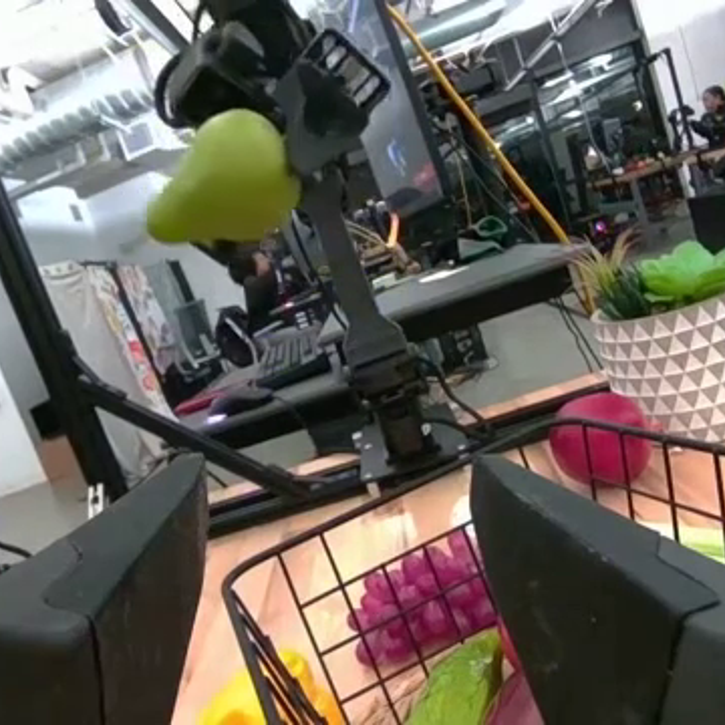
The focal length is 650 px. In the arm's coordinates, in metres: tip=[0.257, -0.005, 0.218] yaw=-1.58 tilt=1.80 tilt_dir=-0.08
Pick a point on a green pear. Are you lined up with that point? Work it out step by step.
Green pear: pixel (232, 192)
Going straight down, the gripper lands: below the image
Gap right in the image: about -0.015 m
Gap up in the image: about 0.306 m
Image right, in the arm's axes = (cos(yaw), sin(yaw)) = (cos(-1.58), sin(-1.58)) = (-0.009, -1.000)
Image up, in the arm's axes = (-sin(yaw), cos(yaw)) = (1.000, -0.009)
Move = gap right * image right + gap up * image up = -0.015 * (-0.009, -1.000) + 0.306 * (1.000, -0.009) = (0.306, 0.012) m
New position = tip + move = (0.257, -0.005) + (0.306, 0.012) = (0.563, 0.007) m
Length of the move = sqrt(0.306^2 + 0.012^2) = 0.306 m
Lined up (within 0.02 m)? 0.306 >= 0.02, so no
